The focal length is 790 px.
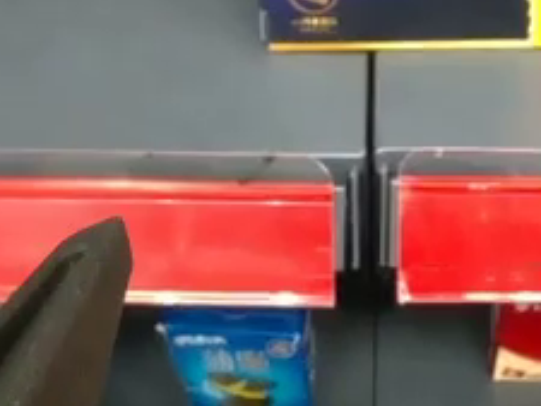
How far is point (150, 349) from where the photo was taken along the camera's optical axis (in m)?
0.649

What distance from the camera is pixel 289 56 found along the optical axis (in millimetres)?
273

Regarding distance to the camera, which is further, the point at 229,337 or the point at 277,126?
the point at 229,337

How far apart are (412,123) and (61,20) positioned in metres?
0.137

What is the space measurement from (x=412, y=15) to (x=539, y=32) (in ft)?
0.142

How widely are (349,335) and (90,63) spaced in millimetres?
428

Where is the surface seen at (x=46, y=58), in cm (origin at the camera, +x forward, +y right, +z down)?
(28.4, -7.4, -4.8)

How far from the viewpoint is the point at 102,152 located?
0.813 feet

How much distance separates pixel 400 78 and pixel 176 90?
0.073m

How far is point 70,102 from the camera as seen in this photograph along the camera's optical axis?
26.7cm

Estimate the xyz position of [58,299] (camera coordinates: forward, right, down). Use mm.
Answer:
(105, -27, 13)

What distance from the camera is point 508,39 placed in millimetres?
260

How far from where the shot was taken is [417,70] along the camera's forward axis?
26.0cm

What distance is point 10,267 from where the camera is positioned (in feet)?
0.832

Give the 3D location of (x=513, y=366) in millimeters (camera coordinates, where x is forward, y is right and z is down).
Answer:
(600, 194, 131)

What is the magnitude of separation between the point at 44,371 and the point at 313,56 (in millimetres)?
195

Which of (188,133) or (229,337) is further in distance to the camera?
(229,337)

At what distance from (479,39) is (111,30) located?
0.422 feet

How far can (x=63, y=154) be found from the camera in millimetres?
249

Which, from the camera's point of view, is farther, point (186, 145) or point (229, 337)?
point (229, 337)

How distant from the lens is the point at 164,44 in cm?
28.4
